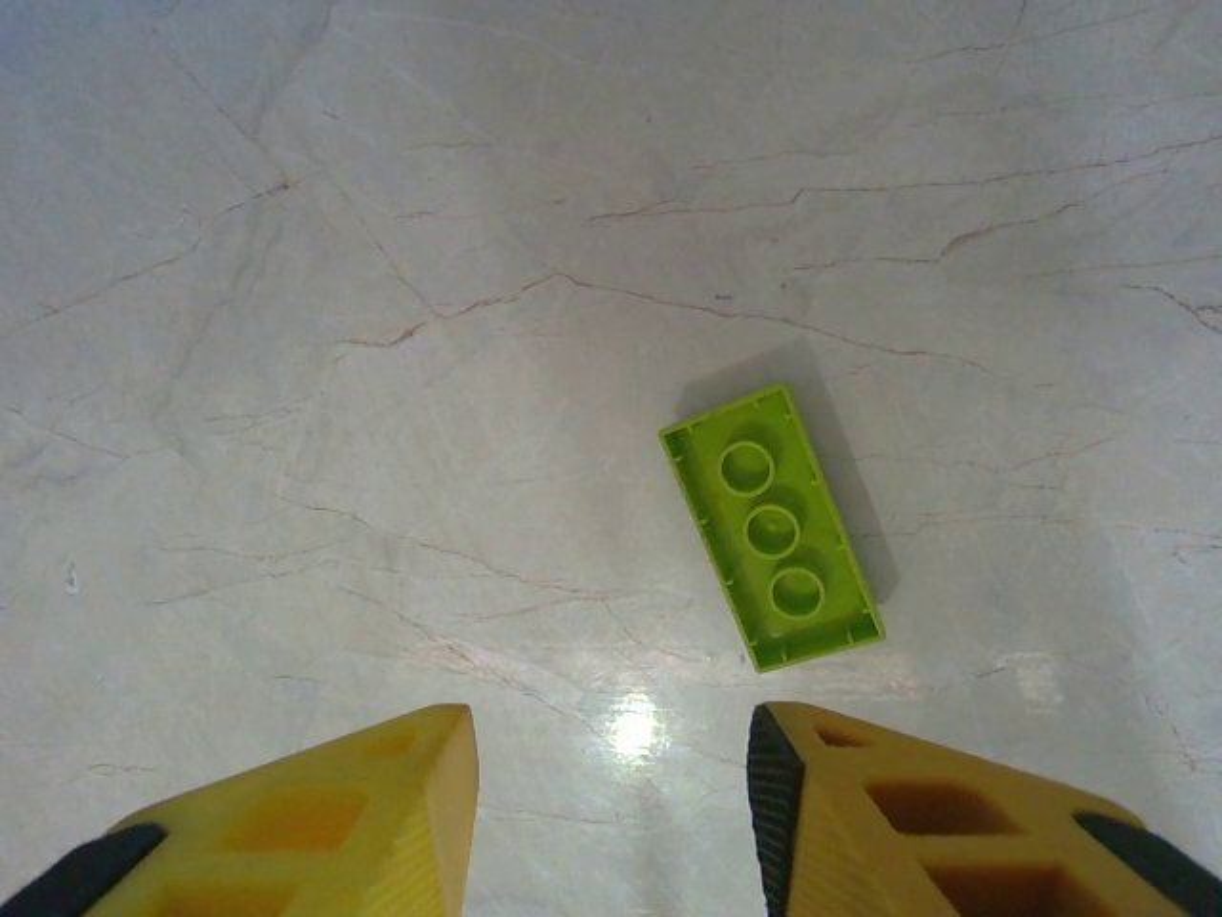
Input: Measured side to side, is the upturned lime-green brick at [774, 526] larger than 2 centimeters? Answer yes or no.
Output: Yes.
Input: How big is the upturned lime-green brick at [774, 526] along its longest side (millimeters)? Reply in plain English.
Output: The longest measurement of the upturned lime-green brick at [774, 526] is around 64 millimeters.
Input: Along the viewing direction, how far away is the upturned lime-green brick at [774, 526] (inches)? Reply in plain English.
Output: In this image, the depth of the upturned lime-green brick at [774, 526] is roughly 7.0 inches.
